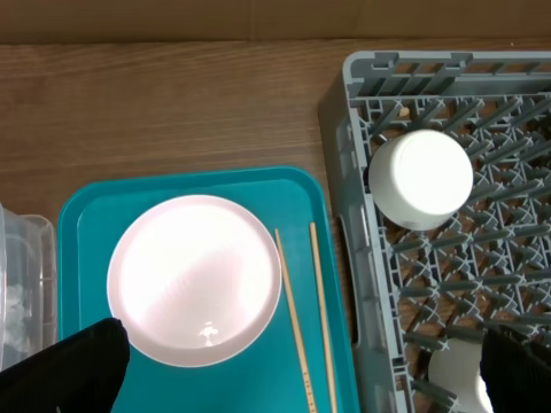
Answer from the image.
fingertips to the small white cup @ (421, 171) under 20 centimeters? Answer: nope
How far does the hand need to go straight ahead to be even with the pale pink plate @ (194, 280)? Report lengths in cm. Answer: 27.5
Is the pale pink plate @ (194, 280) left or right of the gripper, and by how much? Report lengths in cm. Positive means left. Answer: +12.8
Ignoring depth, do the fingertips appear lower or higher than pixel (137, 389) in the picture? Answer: higher
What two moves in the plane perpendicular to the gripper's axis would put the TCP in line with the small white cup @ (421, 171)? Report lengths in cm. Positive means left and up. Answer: [-12.3, -6.9]
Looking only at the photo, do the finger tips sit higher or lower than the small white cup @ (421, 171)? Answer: lower
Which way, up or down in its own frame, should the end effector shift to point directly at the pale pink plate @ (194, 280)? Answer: down
